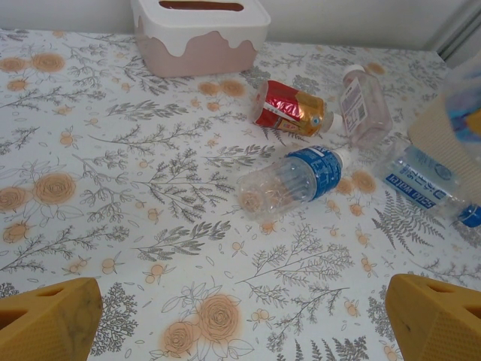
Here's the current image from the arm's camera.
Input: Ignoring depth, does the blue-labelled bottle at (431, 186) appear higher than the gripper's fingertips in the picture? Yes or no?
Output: Yes.
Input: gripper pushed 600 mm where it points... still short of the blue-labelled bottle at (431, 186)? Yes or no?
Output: No.
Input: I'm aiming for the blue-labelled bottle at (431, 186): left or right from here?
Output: Right.
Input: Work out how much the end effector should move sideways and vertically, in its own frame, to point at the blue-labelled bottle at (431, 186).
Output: Right: 263 mm / down: 108 mm.
